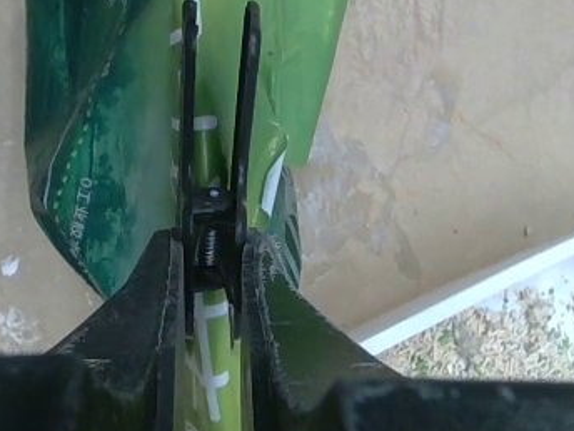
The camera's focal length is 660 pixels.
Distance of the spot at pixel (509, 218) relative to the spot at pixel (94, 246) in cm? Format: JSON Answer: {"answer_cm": 28.3}
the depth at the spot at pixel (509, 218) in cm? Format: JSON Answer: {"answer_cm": 41.7}
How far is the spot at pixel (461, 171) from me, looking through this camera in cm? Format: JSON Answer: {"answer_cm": 40.7}
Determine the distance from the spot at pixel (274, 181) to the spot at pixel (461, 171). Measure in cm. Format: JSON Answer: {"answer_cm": 25.0}
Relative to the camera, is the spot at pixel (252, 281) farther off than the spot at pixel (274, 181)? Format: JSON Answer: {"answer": false}
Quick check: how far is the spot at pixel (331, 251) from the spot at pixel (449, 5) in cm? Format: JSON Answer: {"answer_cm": 16.8}
